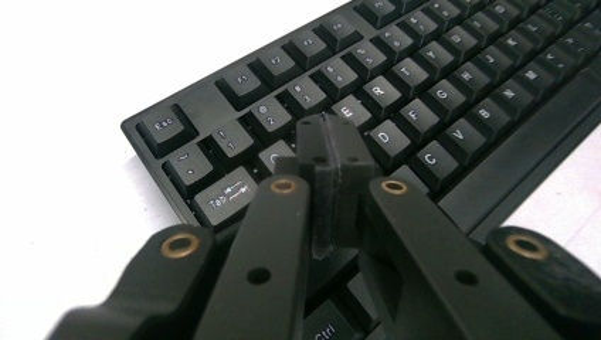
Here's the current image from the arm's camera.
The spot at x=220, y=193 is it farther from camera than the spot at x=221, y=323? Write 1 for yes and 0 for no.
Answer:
1
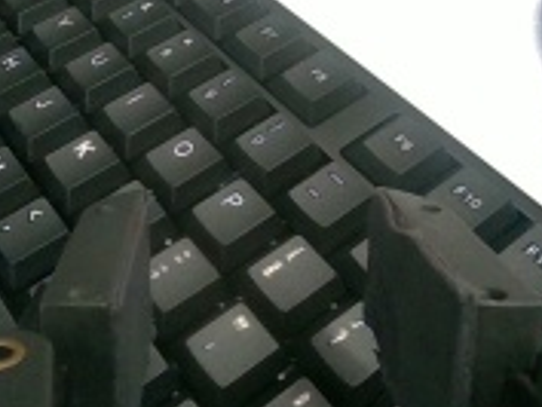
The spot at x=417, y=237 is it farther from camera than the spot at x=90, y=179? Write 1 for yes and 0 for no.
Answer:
0
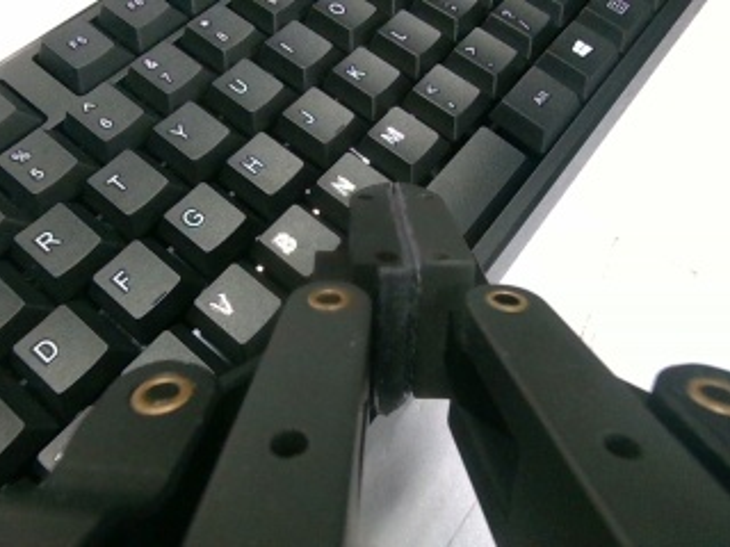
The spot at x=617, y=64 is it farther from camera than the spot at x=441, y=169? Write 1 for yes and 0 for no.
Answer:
1
